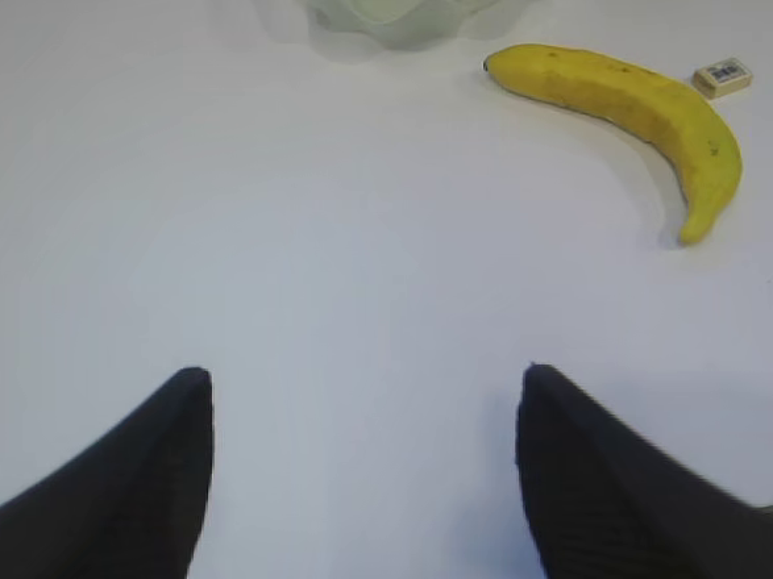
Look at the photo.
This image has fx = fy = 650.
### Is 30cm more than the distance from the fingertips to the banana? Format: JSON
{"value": false}

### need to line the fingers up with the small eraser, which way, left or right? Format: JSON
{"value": "right"}

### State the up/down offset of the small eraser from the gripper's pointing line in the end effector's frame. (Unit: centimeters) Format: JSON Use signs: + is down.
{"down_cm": -1.8}

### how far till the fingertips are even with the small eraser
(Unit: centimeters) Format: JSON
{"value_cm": 36.9}

